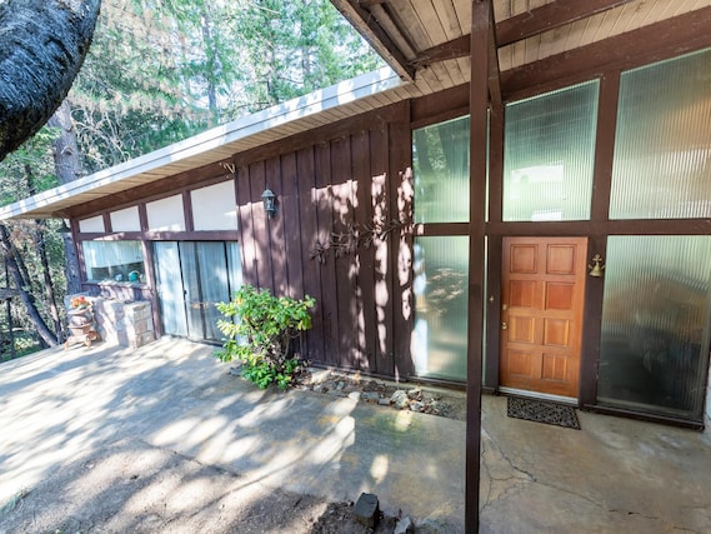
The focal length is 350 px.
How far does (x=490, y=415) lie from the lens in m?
3.34

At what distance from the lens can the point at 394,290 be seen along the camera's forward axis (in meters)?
3.94

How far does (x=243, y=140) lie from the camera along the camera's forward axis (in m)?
3.98

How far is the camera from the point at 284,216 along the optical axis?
444 cm

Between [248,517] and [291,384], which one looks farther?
[291,384]

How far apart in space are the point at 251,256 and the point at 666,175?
4.47 m

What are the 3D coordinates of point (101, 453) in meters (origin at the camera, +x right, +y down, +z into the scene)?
(-2.24, 1.64, 3.01)

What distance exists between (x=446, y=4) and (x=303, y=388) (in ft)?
12.4

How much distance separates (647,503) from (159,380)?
492cm

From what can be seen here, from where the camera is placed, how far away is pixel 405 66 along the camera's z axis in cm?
272

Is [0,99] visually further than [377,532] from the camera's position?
No

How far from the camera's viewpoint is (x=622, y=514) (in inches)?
87.7

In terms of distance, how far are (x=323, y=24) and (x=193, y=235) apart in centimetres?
681

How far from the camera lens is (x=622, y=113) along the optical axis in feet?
9.73

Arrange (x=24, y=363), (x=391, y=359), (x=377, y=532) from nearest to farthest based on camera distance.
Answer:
(x=377, y=532)
(x=391, y=359)
(x=24, y=363)

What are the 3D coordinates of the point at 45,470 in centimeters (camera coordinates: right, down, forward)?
(-258, 169, 283)

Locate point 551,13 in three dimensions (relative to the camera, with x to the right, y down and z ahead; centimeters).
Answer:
(133, -172, 236)

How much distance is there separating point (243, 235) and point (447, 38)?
341cm

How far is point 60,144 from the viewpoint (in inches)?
297

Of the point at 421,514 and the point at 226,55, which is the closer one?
the point at 421,514

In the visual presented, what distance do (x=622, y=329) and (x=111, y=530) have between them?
14.1 ft

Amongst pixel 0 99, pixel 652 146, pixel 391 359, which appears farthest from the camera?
pixel 391 359

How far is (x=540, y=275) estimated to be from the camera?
3.44 m
